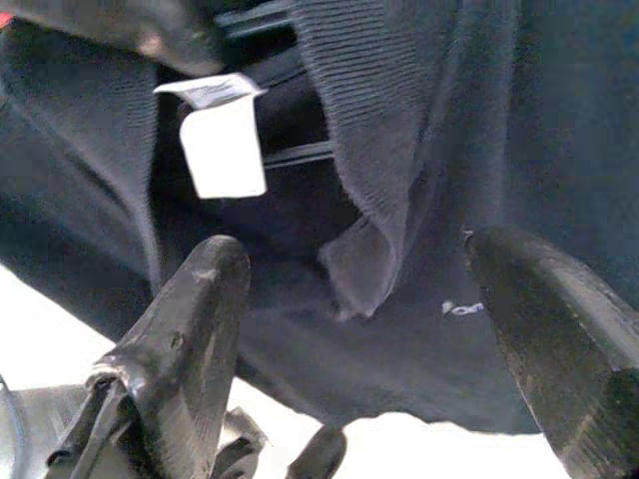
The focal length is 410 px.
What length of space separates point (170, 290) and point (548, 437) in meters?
0.07

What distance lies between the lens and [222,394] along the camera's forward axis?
74 mm

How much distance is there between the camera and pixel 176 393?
5.8 centimetres

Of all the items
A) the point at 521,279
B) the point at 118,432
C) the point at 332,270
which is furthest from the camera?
the point at 332,270

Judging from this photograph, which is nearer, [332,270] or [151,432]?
[151,432]

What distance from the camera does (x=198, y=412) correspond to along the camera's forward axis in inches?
2.53

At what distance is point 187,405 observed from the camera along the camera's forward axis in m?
0.06

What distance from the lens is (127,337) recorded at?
6.1 cm

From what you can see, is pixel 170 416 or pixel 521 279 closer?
pixel 170 416

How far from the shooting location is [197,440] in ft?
0.21

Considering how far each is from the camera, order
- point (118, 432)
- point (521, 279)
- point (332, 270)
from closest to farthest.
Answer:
point (118, 432)
point (521, 279)
point (332, 270)

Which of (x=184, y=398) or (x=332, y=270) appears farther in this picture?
(x=332, y=270)

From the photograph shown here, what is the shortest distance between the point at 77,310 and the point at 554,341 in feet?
0.66

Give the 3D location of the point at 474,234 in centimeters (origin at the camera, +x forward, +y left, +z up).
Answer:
(9.8, -3.7, 0.1)

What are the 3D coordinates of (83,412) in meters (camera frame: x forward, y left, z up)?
(0.055, 0.032, -0.023)

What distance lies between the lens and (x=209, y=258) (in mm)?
80

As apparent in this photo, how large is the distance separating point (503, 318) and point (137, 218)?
3.96 inches

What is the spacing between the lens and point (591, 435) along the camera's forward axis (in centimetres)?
6.3

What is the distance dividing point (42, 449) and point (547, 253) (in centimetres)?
29.6

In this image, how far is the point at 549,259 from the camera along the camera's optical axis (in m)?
0.07

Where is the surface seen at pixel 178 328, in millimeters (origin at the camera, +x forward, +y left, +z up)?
(62, 22, -14)

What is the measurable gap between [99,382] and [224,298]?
2.4 centimetres

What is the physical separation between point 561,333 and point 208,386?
2.34 inches
